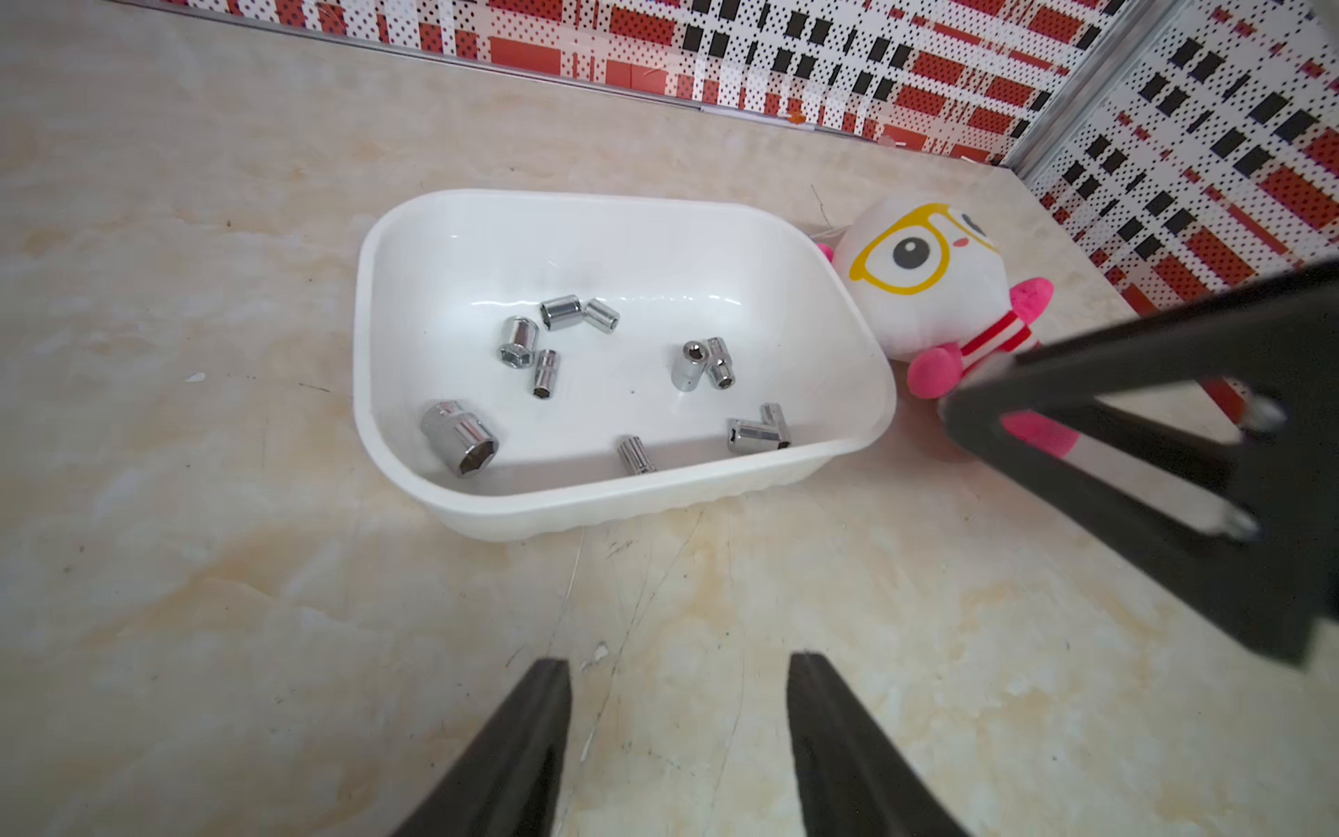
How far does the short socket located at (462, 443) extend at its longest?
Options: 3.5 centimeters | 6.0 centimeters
3.5 centimeters
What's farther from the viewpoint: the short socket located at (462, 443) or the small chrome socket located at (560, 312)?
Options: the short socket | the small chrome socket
the small chrome socket
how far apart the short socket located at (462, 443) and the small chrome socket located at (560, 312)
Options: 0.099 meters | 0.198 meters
0.099 meters
